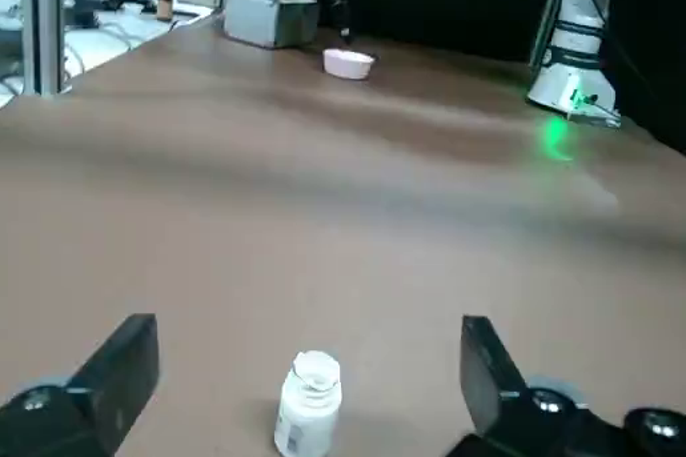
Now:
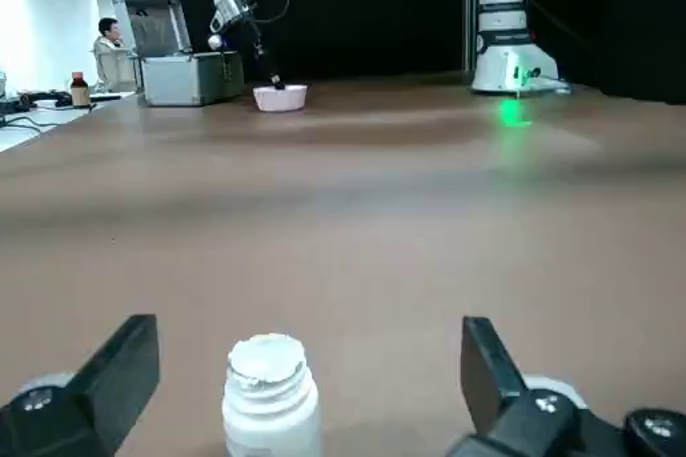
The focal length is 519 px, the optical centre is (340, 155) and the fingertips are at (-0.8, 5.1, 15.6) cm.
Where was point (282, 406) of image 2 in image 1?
[320, 404]
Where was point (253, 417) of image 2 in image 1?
[301, 405]
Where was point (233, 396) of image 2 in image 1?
[291, 388]
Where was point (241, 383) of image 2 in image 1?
[298, 382]
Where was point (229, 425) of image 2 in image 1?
[284, 404]
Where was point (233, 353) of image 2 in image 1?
[297, 360]
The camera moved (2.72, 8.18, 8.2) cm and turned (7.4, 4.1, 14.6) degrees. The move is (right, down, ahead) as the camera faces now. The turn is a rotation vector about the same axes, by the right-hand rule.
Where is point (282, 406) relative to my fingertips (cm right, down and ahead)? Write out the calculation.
Match in image 1: (320, 404)
Lens distortion: small
Corrected for the turn = (320, 404) rotated by (-7.4, -4.1, -14.6) degrees = (357, 494)
Parallax in y = 494 - 406 = 88 px
Pixels from centre = 494 - 155 = 339 px
Depth = (focal length · move down - pixels from centre · move ahead) / parallax = (519 · 8.18 - 339 · 8.2) / 88 = (4245.42 - 2779.8) / 88 = 1465.62 / 88 = 16.7 cm
Right of the camera = (x - centre x) · depth / focal length = (282 - 340) · 16.7 / 519 = -1.9 cm
Down from the camera = (y - centre y) · depth / focal length = (406 - 155) · 16.7 / 519 = 8.1 cm
Offset = (right, down, depth) - fingertips = (-1.9, 8.1, 16.7) - (-0.8, 5.1, 15.6) = (-1.1, 3.0, 1.1) cm
Between the fingers? no
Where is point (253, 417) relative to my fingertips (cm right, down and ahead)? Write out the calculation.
Match in image 1: (301, 405)
Lens distortion: small
Corrected for the turn = (301, 405) rotated by (-7.4, -4.1, -14.6) degrees = (338, 501)
Parallax in x = 338 - 253 = 85 px
Pixels from centre = 338 - 340 = -2 px
Depth = (focal length · move right - pixels from centre · move ahead) / parallax = (519 · 2.72 - (-2) · 8.2) / 85 = (1411.68 - (-16.4)) / 85 = 1428.08 / 85 = 16.8 cm
Right of the camera = (x - centre x) · depth / focal length = (253 - 340) · 16.8 / 519 = -2.8 cm
Down from the camera = (y - centre y) · depth / focal length = (417 - 155) · 16.8 / 519 = 8.5 cm
Offset = (right, down, depth) - fingertips = (-2.8, 8.5, 16.8) - (-0.8, 5.1, 15.6) = (-2.0, 3.4, 1.2) cm
Between the fingers? no
